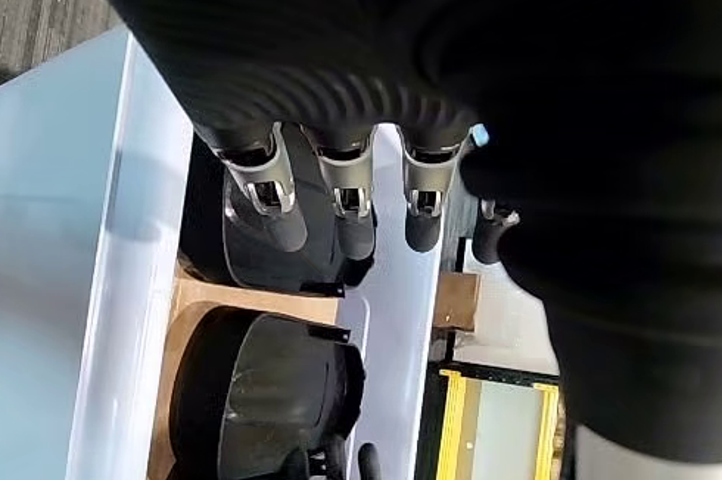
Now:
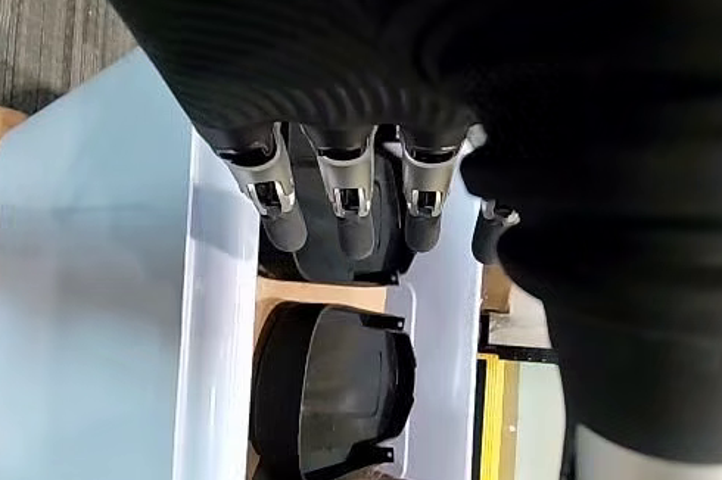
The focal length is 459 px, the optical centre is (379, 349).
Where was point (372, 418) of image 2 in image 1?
[312, 429]
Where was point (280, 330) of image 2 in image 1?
[211, 334]
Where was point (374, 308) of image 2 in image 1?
[320, 319]
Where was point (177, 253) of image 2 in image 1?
[90, 253]
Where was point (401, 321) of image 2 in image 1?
[346, 333]
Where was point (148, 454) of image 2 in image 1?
[47, 453]
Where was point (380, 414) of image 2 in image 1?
[323, 425]
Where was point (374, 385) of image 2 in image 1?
[318, 395]
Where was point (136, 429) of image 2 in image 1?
[38, 427]
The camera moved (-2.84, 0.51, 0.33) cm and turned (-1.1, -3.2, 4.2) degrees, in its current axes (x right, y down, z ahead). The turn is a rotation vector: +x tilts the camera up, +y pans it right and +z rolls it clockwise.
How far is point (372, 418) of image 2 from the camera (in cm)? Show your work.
Match in image 1: (312, 429)
Lens distortion: small
Without the rotation = (312, 429) rotated by (1.1, 3.2, -4.2) degrees = (344, 423)
Shift in x = 344 − 372 = -28 px
Pixels from centre = 344 − 379 = -35 px
Depth = (focal length × move right − pixels from centre × move ahead) / shift = (459 × (-2.84) − (-35) × 0.33) / (-28) = (-1303.56 − (-11.55)) / (-28) = -1292.01 / (-28) = 46.1 cm
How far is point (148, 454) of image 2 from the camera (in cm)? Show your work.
Match in image 1: (47, 453)
Lens distortion: small
Without the rotation = (47, 453) rotated by (1.1, 3.2, -4.2) degrees = (94, 462)
Shift in x = 94 − 148 = -54 px
Pixels from centre = 94 − 379 = -285 px
Depth = (focal length × move right − pixels from centre × move ahead) / shift = (459 × (-2.84) − (-285) × 0.33) / (-54) = (-1303.56 − (-94.05)) / (-54) = -1209.51 / (-54) = 22.4 cm
